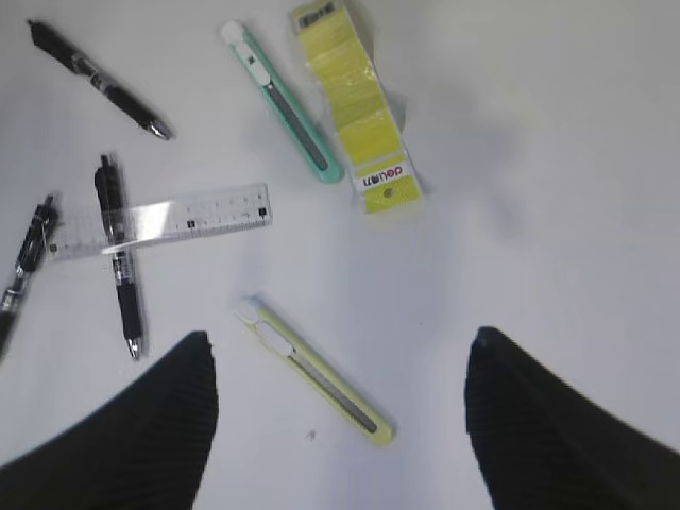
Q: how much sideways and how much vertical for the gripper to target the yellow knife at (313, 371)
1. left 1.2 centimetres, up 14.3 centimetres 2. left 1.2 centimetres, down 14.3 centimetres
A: 2
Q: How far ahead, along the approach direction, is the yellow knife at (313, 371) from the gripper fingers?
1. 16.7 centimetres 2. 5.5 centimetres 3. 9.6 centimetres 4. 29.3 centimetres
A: 1
